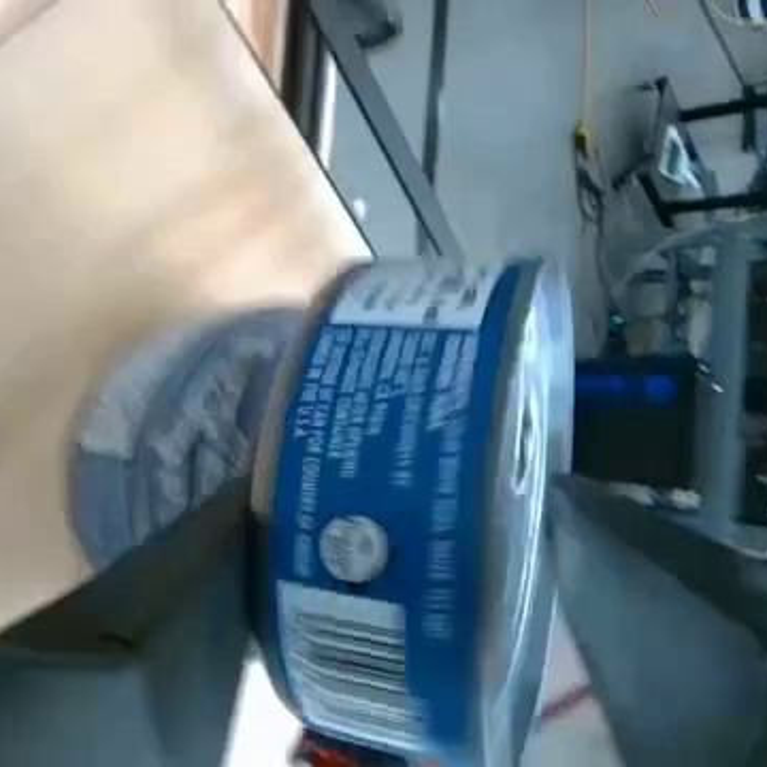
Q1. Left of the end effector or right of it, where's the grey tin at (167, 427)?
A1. Left.

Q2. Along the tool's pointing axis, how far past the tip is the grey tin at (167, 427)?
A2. 3.3cm more.

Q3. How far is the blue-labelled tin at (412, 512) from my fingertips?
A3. 2.5cm from the fingertips.

